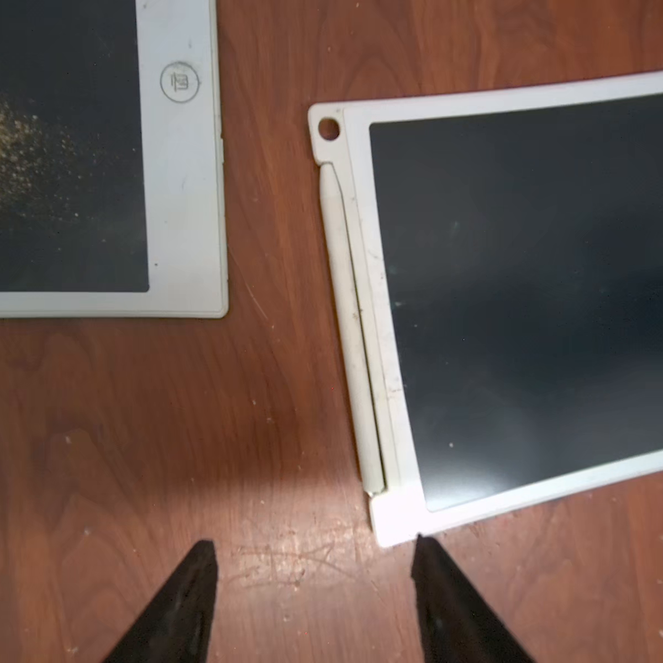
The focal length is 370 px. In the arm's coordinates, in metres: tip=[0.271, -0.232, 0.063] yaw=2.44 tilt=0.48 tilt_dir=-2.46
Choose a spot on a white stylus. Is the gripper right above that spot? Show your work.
White stylus: at (332, 208)
Spot straight below the gripper: (306, 481)
Error right in the image: about 0.011 m
Error up in the image: about 0.098 m
Image right, in the arm's axes = (cos(yaw), sin(yaw)) = (cos(2.44), sin(2.44)) = (-0.764, 0.645)
Image up, in the arm's axes = (-sin(yaw), cos(yaw)) = (-0.645, -0.764)
Move = error right * image right + error up * image up = 0.011 * (-0.764, 0.645) + 0.098 * (-0.645, -0.764) = (-0.072, -0.068) m
Target = tip + move = (0.271, -0.232) + (-0.072, -0.068) = (0.199, -0.300) m
Distance to move = sqrt((-0.072)^2 + (-0.068)^2) = 0.099 m
Lined up (within 0.02 m)? 0.099 >= 0.02, so no
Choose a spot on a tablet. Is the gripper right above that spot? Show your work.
Tablet: at (590, 247)
Spot straight below the gripper: (306, 481)
Error right in the image: about 0.117 m
Error up in the image: about 0.086 m
Image right, in the arm's axes = (cos(yaw), sin(yaw)) = (cos(2.44), sin(2.44)) = (-0.764, 0.645)
Image up, in the arm's axes = (-sin(yaw), cos(yaw)) = (-0.645, -0.764)
Move = error right * image right + error up * image up = 0.117 * (-0.764, 0.645) + 0.086 * (-0.645, -0.764) = (-0.145, 0.010) m
Target = tip + move = (0.271, -0.232) + (-0.145, 0.010) = (0.126, -0.222) m
Distance to move = sqrt((-0.145)^2 + 0.010^2) = 0.145 m
Lined up (within 0.02 m)? 0.145 >= 0.02, so no
